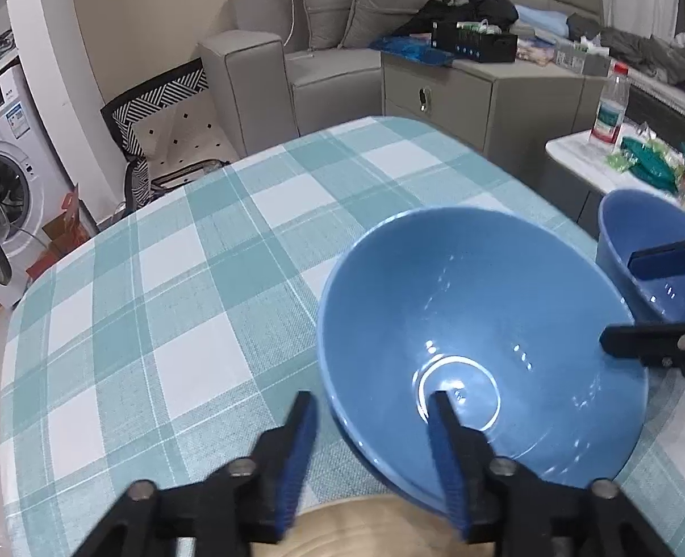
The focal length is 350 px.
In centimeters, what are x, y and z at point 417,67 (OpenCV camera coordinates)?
(16.2, -50.1, 69.8)

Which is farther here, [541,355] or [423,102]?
[423,102]

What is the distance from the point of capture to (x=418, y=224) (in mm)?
182

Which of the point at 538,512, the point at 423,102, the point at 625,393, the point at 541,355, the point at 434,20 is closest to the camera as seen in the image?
the point at 538,512

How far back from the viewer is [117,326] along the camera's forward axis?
0.925 feet

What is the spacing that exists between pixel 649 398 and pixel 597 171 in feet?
1.719

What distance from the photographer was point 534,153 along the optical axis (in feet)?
2.314

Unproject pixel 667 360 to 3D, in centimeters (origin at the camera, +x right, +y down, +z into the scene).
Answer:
(13.3, 3.0, 9.3)

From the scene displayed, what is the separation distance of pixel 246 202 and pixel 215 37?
1230 millimetres

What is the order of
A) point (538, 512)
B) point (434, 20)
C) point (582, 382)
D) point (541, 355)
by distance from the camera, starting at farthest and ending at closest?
point (434, 20) → point (541, 355) → point (582, 382) → point (538, 512)

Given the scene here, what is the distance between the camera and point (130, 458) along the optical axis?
0.198 metres

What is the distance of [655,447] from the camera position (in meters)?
0.152

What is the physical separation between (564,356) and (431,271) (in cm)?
9.3

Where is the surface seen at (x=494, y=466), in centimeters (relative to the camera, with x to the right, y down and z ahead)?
(3.4, 4.2, 6.5)

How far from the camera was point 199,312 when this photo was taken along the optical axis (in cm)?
28.1

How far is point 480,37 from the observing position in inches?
21.26

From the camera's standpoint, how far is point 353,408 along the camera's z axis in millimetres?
127

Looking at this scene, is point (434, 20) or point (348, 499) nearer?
point (348, 499)

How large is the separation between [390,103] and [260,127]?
395 mm

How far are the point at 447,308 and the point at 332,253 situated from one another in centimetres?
13.8

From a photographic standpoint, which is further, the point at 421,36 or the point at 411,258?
the point at 421,36

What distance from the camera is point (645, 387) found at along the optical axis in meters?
0.108

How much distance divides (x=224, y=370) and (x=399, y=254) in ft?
0.507
